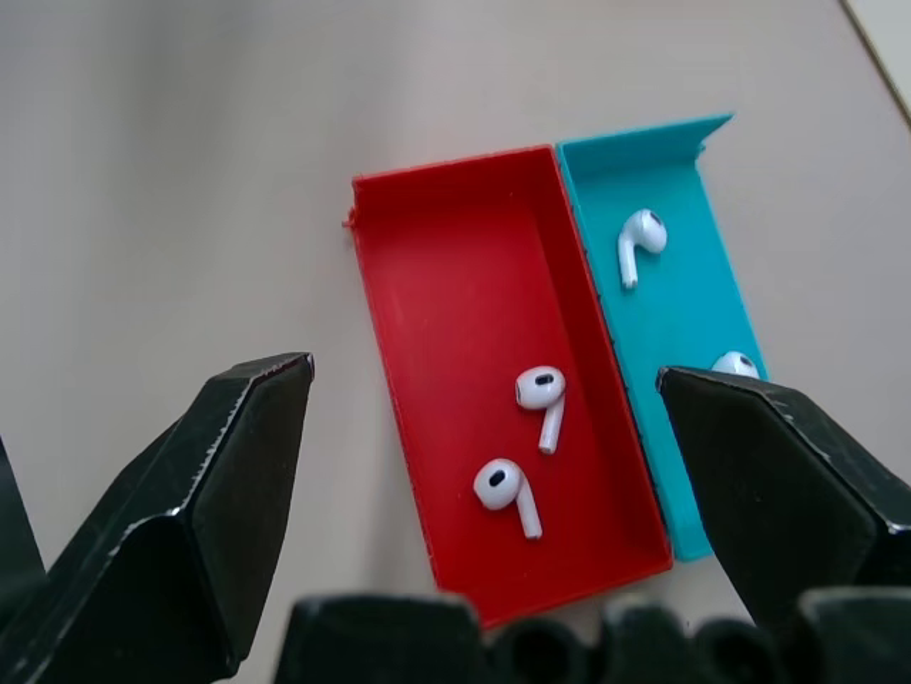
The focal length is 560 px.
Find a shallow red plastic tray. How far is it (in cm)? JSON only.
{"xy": [427, 287], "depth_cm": 21.1}
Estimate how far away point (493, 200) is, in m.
0.217
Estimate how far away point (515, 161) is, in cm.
19.7
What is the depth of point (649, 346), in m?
0.219
